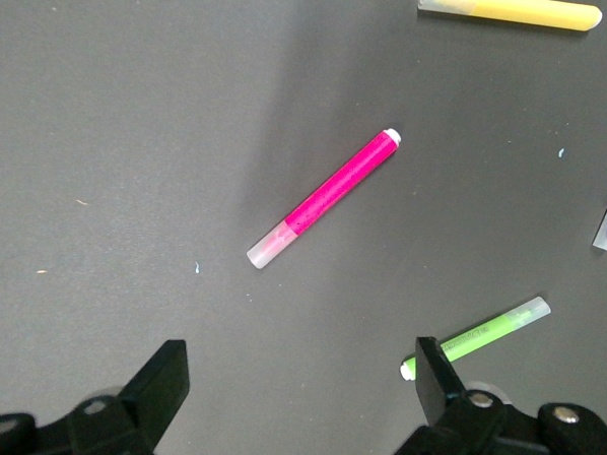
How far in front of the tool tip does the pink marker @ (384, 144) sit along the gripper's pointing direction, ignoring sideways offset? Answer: Something like 11.0 centimetres.
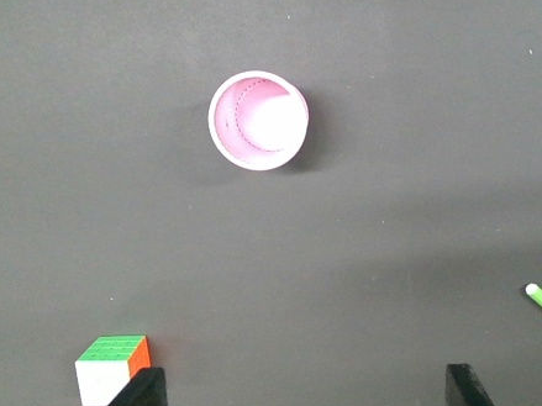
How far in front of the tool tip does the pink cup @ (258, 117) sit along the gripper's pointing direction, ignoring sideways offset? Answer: Something like 37.8 centimetres.
